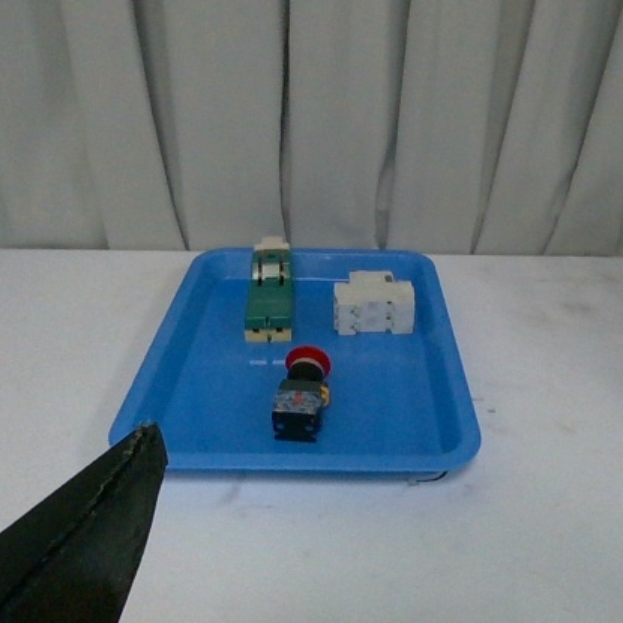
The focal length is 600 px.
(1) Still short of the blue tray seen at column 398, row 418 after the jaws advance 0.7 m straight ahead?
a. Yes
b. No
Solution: b
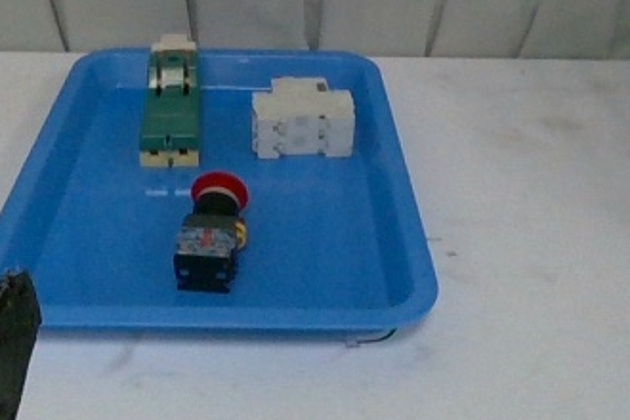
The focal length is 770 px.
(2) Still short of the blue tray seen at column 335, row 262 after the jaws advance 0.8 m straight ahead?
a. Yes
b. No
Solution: b
